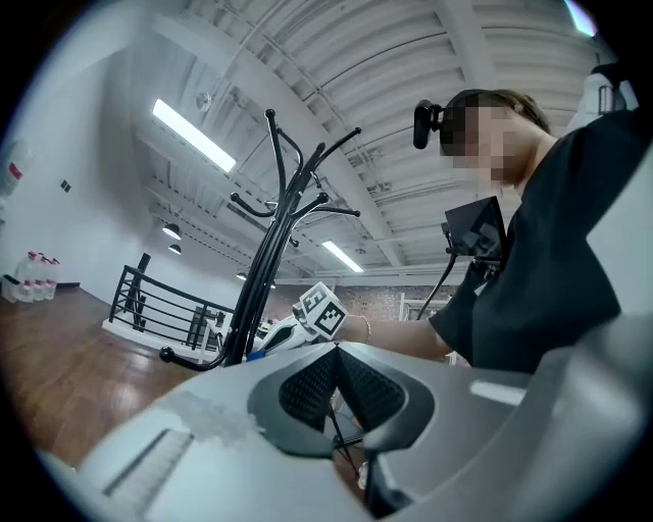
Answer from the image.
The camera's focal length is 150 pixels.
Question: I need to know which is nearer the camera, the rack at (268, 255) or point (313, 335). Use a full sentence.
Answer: Between the rack at (268, 255) and point (313, 335), the one more in the foreground is point (313, 335).

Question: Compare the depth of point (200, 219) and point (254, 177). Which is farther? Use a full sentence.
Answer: For point (200, 219) versus point (254, 177), the deeper object is point (200, 219).

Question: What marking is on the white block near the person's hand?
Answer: Black-and-white square tag pattern

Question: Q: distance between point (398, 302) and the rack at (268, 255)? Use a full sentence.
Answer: The distance separating point (398, 302) and the rack at (268, 255) is roughly 11.4 ft.

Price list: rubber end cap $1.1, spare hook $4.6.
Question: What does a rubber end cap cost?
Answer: A rubber end cap costs $1.1.

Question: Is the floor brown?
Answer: Yes, it is.

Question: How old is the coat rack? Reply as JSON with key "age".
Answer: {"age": "can't tell from the photo"}

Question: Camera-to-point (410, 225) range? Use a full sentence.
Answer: Relative to the camera, point (410, 225) sits at a depth of 7.8 ft.

